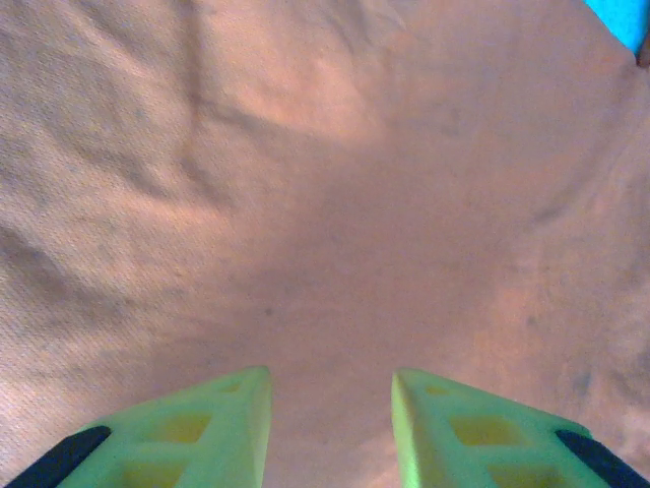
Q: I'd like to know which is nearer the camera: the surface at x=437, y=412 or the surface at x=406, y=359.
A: That's the surface at x=437, y=412.
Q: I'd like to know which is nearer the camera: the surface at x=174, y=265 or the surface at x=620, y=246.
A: That's the surface at x=174, y=265.
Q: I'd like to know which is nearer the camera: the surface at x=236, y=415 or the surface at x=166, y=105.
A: That's the surface at x=236, y=415.
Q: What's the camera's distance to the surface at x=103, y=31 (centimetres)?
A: 14.0 centimetres.
